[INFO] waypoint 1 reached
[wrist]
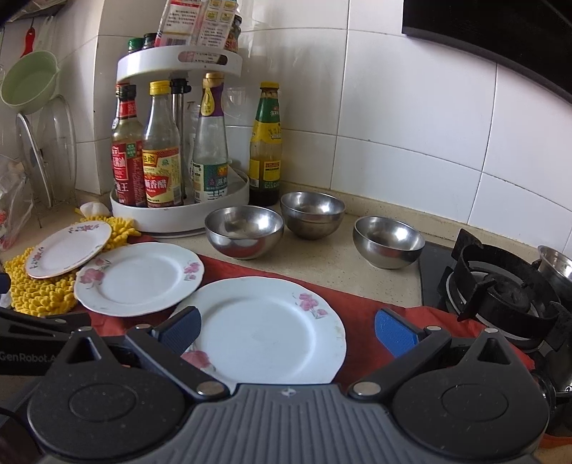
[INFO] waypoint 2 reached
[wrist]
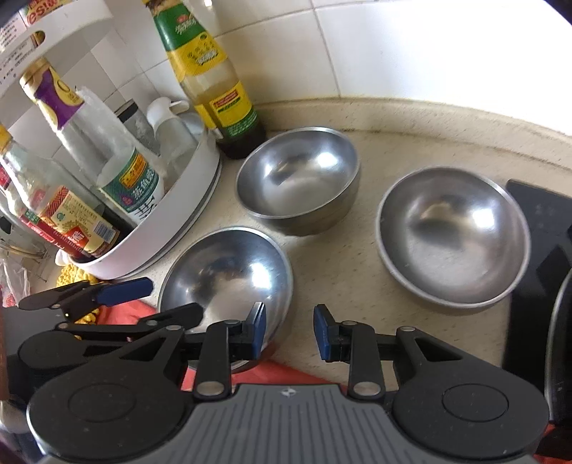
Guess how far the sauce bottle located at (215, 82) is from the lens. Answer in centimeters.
25.8 cm
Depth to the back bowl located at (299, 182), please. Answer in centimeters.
25.5 cm
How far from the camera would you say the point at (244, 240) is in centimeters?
19.4 cm
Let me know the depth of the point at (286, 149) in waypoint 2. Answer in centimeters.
25.4 cm
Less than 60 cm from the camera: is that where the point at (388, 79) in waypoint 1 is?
yes
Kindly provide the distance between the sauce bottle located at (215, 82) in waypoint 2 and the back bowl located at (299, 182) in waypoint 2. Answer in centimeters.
16.2 cm
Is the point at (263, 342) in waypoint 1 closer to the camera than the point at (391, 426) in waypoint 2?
no
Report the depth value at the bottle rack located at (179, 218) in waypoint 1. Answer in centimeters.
40.5 cm
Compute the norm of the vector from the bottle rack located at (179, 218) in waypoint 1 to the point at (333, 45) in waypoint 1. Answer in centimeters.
46.8 cm
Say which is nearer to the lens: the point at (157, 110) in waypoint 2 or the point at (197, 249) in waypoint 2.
the point at (197, 249) in waypoint 2
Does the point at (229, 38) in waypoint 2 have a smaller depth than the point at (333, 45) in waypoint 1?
yes
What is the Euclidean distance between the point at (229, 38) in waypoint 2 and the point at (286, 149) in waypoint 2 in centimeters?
19.3 cm
